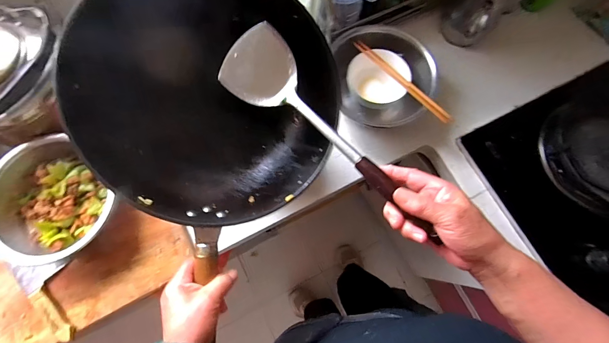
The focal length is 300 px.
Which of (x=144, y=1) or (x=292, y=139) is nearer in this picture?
(x=144, y=1)

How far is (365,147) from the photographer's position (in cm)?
66.1

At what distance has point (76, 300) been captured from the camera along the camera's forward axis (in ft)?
1.75

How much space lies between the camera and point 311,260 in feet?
4.50

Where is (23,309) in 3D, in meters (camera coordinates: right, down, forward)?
(-0.517, 0.255, 0.546)

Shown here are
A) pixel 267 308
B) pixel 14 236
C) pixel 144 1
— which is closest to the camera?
pixel 144 1

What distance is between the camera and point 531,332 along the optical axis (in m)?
0.28

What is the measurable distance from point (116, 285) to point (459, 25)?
2.934ft

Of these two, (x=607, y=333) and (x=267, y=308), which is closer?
(x=607, y=333)

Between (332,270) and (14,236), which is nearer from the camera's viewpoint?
(14,236)

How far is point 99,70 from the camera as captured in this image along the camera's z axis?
0.34 metres

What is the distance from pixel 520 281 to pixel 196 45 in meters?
0.47

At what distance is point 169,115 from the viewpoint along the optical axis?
1.355 feet

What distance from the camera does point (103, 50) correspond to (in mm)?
337

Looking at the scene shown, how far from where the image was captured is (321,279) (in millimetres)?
1347

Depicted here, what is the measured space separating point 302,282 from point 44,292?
98.1cm

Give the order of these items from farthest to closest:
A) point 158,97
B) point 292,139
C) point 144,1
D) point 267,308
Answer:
point 267,308 → point 292,139 → point 158,97 → point 144,1

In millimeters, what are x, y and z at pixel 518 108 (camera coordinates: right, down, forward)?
(458, -135, 634)

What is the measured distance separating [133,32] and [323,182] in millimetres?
402

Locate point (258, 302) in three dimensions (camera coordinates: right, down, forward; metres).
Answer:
(-0.202, 0.581, 1.316)

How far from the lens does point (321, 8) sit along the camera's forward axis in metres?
0.56

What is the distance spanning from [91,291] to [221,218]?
361 millimetres

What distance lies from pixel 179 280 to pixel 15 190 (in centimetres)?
43.0
